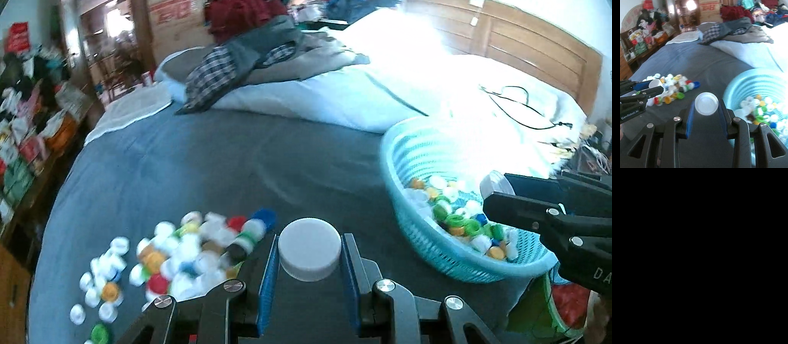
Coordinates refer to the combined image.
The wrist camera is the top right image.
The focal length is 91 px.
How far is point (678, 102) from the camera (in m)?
0.35
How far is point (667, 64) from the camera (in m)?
0.60
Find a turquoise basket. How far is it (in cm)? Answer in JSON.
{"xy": [736, 88], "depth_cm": 27.4}
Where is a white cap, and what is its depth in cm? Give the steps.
Position in the image: (706, 103)
Endpoints: (706, 92), (706, 116)
Apparent span = 116 - 92 = 24 px
Real span ≈ 3.1 cm
Depth = focal length * real span / apparent span = 91 * 3.1 / 24 = 11.8 cm
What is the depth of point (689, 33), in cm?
115.8
